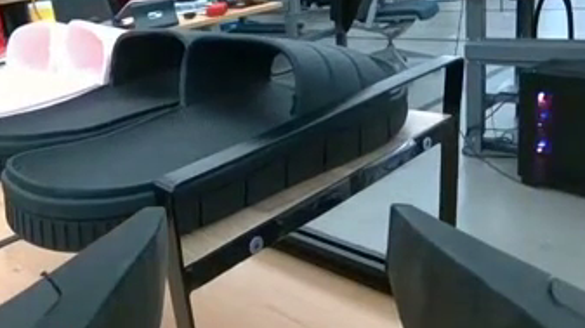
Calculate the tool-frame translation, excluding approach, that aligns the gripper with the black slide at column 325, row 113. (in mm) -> Go 35mm to the right and 23mm down.
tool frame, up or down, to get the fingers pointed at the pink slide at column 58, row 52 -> The gripper should go down.
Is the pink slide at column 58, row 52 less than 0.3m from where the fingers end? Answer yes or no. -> no
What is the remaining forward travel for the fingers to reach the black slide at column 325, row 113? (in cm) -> Still 13.9cm.
